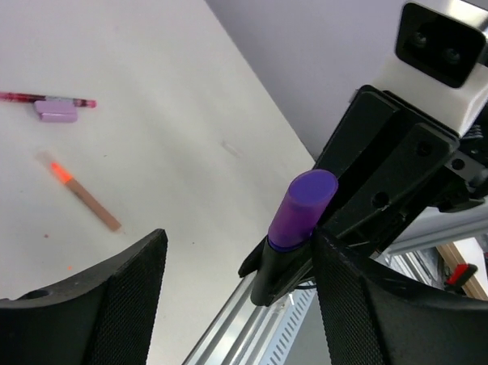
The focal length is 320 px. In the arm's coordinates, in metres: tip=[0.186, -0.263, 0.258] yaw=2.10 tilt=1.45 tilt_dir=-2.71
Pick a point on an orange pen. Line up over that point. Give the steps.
Orange pen: pixel (54, 167)
Going straight down, the gripper lands at: (236, 234)
Gap right in the picture ≈ -0.064 m
Gap up in the picture ≈ 0.145 m
Picture right, in the arm's axes = (cos(yaw), sin(yaw)) = (cos(2.10), sin(2.10)) = (-0.505, 0.863)
Picture up, in the arm's axes = (-sin(yaw), cos(yaw)) = (-0.863, -0.505)
Move = gap right × picture right + gap up × picture up = -0.064 × (-0.505, 0.863) + 0.145 × (-0.863, -0.505) = (-0.093, -0.128) m
New position = tip + move = (0.186, -0.263) + (-0.093, -0.128) = (0.093, -0.391) m
Distance to move = √((-0.093)² + (-0.128)²) = 0.158 m
Lined up already (within 0.02 m)? 0.158 ≥ 0.02, so no
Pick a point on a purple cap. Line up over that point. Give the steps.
Purple cap: pixel (310, 193)
Going straight down, the gripper lands at: (236, 234)
Gap right in the picture ≈ 0.003 m
Gap up in the picture ≈ 0.004 m
Picture right, in the arm's axes = (cos(yaw), sin(yaw)) = (cos(2.10), sin(2.10)) = (-0.505, 0.863)
Picture up, in the arm's axes = (-sin(yaw), cos(yaw)) = (-0.863, -0.505)
Move = gap right × picture right + gap up × picture up = 0.003 × (-0.505, 0.863) + 0.004 × (-0.863, -0.505) = (-0.005, 0.001) m
New position = tip + move = (0.186, -0.263) + (-0.005, 0.001) = (0.181, -0.262) m
Distance to move = √((-0.005)² + 0.001²) = 0.005 m
Lined up already (within 0.02 m)? 0.005 < 0.02, so yes
